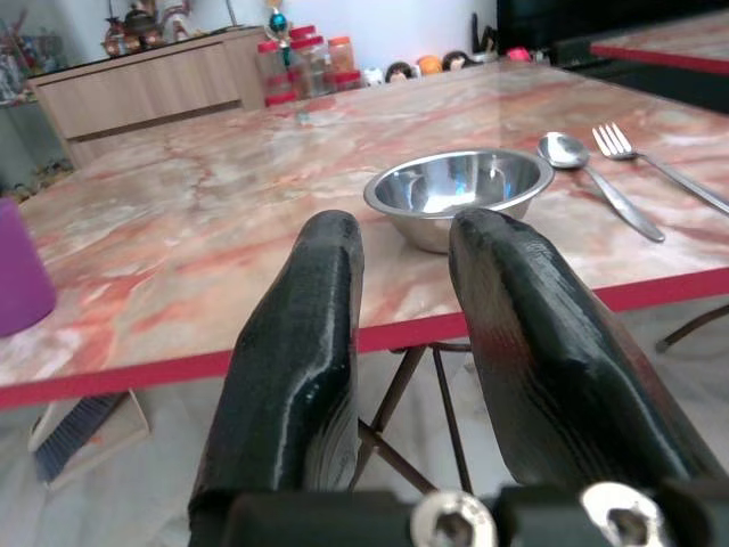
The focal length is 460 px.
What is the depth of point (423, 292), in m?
0.285
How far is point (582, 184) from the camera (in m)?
0.380
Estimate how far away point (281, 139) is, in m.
0.775
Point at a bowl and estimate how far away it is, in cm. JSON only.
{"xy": [456, 189], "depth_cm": 35.5}
